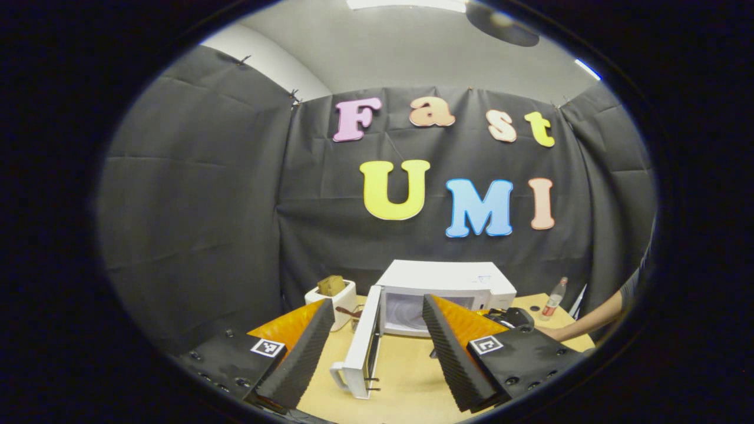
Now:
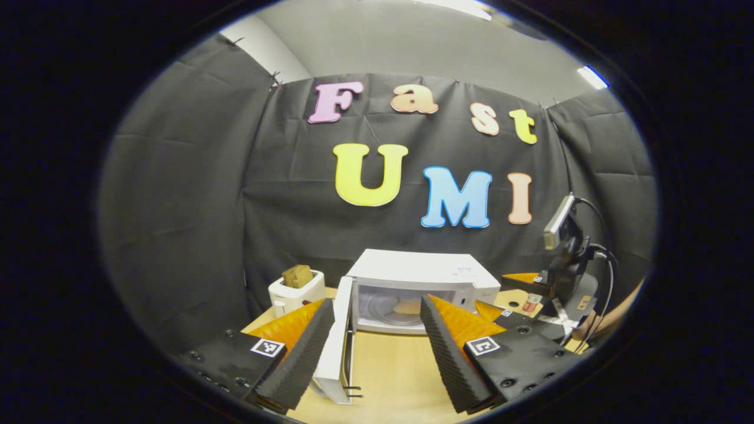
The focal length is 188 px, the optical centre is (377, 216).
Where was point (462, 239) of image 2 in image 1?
[486, 247]
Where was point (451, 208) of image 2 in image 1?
[474, 218]
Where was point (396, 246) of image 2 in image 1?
[423, 256]
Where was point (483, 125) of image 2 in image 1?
[500, 132]
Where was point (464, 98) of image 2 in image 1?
[479, 106]
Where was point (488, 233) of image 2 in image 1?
[511, 240]
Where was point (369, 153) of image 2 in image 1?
[394, 170]
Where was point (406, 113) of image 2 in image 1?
[425, 127]
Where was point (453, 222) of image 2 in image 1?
[477, 232]
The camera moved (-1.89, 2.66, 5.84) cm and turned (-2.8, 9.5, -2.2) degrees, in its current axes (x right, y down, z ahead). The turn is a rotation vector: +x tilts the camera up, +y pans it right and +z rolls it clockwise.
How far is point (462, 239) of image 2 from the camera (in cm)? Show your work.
Same point in image 1: (486, 247)
Lens distortion: too large to triangulate
Depth by eye ≈ 86.1 cm
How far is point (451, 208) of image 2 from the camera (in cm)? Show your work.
Same point in image 1: (474, 218)
Lens distortion: too large to triangulate
Depth by eye ≈ 84.7 cm
